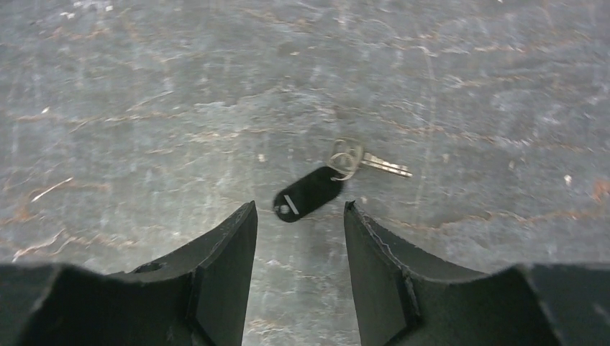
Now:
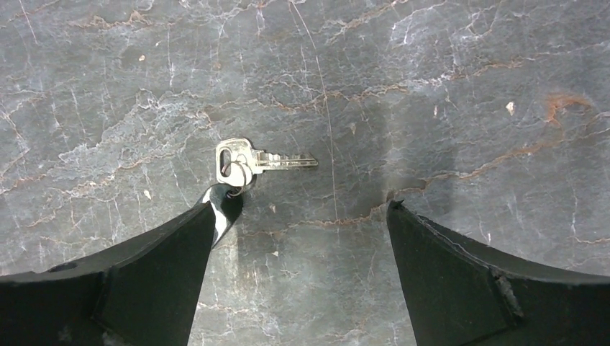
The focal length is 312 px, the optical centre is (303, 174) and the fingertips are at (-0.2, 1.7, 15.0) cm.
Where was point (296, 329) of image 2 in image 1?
[350, 305]
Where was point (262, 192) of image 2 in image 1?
[359, 185]
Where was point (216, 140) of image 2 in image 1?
[334, 133]
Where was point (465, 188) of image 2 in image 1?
[519, 229]
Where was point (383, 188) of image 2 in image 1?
[456, 210]
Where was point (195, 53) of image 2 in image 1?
[339, 64]
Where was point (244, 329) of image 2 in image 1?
[306, 293]
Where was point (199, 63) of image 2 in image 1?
[340, 72]
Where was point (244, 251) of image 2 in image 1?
[328, 228]
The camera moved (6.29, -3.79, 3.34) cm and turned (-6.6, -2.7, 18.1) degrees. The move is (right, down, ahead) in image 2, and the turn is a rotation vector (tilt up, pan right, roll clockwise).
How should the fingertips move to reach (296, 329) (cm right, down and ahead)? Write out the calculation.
Same point in image 1: (350, 305)
Lens distortion: small
With the camera's turn undone = (350, 305) rotated by (6.6, 2.7, -18.1) degrees = (395, 244)
Shift in x = 395 - 296 = 99 px
Pixels from centre = 395 - 303 = 92 px
Depth = (focal length · move right - pixels from centre · move ahead) / shift = (312 · 6.29 - 92 · 3.34) / 99 = (1962.48 - 307.28) / 99 = 1655.2 / 99 = 16.7 cm
Right of the camera = (x - centre x) · depth / focal length = (296 - 303) · 16.7 / 312 = -0.4 cm
Down from the camera = (y - centre y) · depth / focal length = (329 - 174) · 16.7 / 312 = 8.3 cm
Offset = (right, down, depth) - fingertips = (-0.4, 8.3, 16.7) - (-0.2, 1.7, 15.0) = (-0.2, 6.6, 1.7) cm
Between the fingers? no
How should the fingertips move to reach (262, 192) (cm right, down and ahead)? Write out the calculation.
Same point in image 1: (359, 185)
Lens distortion: small
With the camera's turn undone = (359, 185) rotated by (6.6, 2.7, -18.1) degrees = (369, 129)
Shift in x = 369 - 262 = 107 px
Pixels from centre = 369 - 303 = 66 px
Depth = (focal length · move right - pixels from centre · move ahead) / shift = (312 · 6.29 - 66 · 3.34) / 107 = (1962.48 - 220.44) / 107 = 1742.04 / 107 = 16.3 cm
Right of the camera = (x - centre x) · depth / focal length = (262 - 303) · 16.3 / 312 = -2.1 cm
Down from the camera = (y - centre y) · depth / focal length = (192 - 174) · 16.3 / 312 = 0.9 cm
Offset = (right, down, depth) - fingertips = (-2.1, 0.9, 16.3) - (-0.2, 1.7, 15.0) = (-1.9, -0.8, 1.3) cm
Between the fingers? maybe
